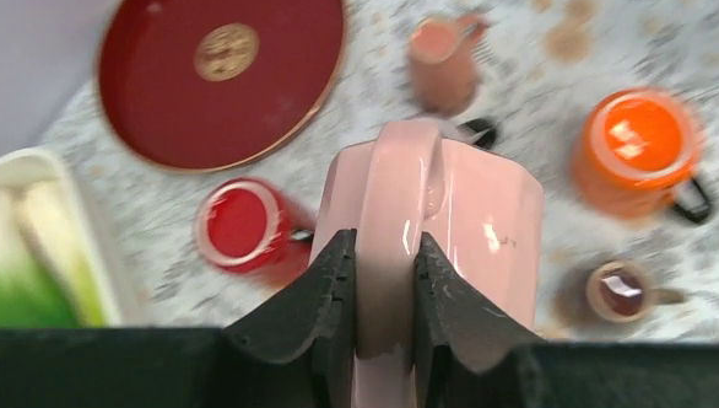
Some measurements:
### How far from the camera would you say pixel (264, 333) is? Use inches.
approx. 3.1 in

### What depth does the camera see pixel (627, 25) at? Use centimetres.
approx. 48.8 cm

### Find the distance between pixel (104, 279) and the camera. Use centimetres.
approx. 46.8 cm

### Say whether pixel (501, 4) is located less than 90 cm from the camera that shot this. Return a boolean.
true

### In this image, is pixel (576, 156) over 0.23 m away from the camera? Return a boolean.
true

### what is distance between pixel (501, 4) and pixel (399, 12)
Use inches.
approx. 4.2 in

